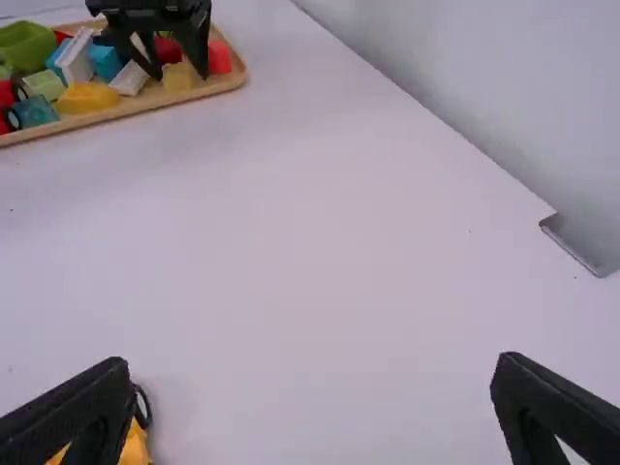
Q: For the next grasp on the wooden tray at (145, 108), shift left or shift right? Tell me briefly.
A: Going by the photo, left.
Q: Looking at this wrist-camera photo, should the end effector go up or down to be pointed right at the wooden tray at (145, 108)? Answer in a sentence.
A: Move up in the image.
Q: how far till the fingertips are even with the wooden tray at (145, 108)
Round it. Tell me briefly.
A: About 39 cm.
